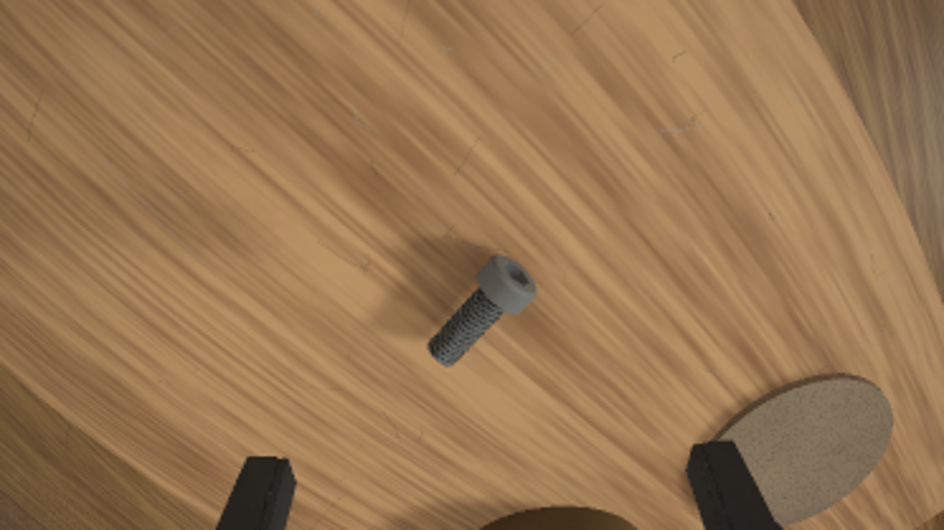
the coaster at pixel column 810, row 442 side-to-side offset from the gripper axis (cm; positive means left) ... -14.5
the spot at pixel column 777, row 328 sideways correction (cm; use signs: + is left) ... -11.0
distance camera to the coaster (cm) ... 24.2
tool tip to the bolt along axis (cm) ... 6.3
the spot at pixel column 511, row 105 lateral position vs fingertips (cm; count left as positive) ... -0.7
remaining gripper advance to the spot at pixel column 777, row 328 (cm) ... 7.5
